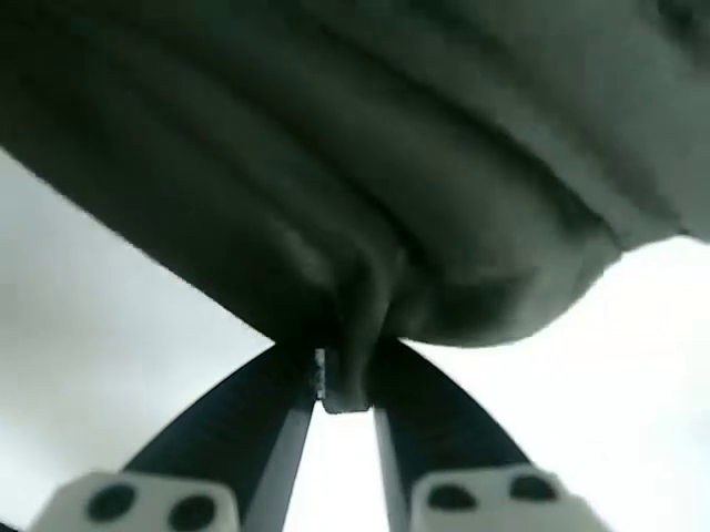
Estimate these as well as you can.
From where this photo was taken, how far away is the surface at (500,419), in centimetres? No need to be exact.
Its depth is about 13 cm.

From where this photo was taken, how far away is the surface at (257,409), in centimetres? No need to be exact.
Its depth is about 10 cm.

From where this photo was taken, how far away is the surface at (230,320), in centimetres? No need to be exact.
Its depth is about 12 cm.

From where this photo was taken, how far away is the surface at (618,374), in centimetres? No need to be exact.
Its depth is about 12 cm.

